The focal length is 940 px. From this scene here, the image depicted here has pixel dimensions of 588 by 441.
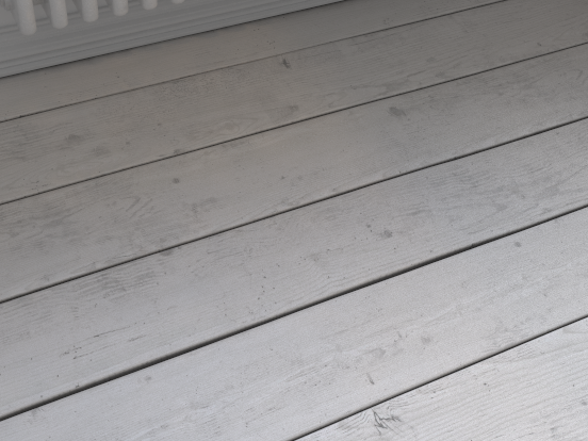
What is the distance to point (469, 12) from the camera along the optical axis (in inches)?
70.9

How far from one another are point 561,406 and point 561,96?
64 cm

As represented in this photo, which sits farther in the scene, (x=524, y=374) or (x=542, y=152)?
(x=542, y=152)

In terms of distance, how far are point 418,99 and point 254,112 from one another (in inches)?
11.3

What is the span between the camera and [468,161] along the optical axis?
1.52 meters

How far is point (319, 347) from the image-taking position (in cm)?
126

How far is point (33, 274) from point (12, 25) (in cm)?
48

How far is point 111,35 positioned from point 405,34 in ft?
1.74

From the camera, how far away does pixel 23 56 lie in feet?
5.20

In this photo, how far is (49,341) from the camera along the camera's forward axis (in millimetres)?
1239

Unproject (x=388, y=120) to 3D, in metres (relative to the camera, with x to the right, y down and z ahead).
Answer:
(0.16, -0.17, 1.57)

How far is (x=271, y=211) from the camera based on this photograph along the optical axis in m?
1.42

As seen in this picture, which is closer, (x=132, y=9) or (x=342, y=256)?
(x=342, y=256)

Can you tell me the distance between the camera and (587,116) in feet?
5.31

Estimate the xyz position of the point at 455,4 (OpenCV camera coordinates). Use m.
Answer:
(0.31, -0.42, 1.82)

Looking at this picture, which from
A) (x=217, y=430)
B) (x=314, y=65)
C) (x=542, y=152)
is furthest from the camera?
(x=314, y=65)

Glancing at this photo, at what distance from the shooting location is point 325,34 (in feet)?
5.65

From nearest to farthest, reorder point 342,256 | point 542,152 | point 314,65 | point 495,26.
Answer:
point 342,256 → point 542,152 → point 314,65 → point 495,26

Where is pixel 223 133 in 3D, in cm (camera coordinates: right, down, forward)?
(-11, -14, 152)

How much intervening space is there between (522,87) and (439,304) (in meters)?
0.53

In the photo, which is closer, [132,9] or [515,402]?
[515,402]

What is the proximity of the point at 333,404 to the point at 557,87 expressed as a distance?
0.78 m

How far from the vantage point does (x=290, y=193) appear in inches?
56.7
